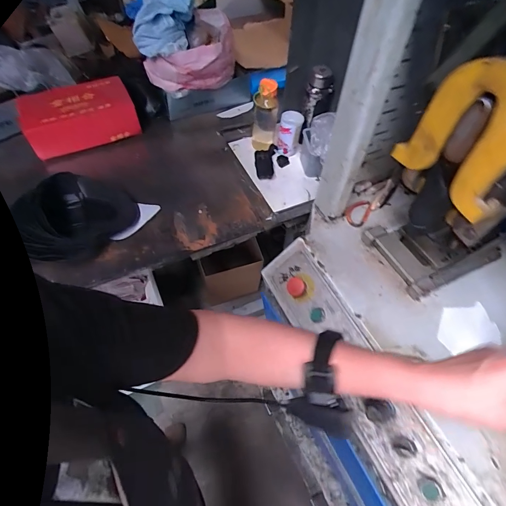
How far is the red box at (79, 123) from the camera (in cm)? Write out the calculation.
Edge pixels: (21, 131), (133, 103)
True span ≈ 34.8 cm
Span in pixels = √((133 - 21)² + (131 - 103)²) = 115 px
Focal length ≈ 350 px
Depth = focal length · true span / span in pixels = 350 · 34.8 / 115 = 105.9 cm
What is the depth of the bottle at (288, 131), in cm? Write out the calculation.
Edge pixels: (293, 110), (284, 156)
True span ≈ 13.7 cm
Span in pixels = √((293 - 284)² + (156 - 110)²) = 47 px
Depth = focal length · true span / span in pixels = 350 · 13.7 / 47 = 102.0 cm
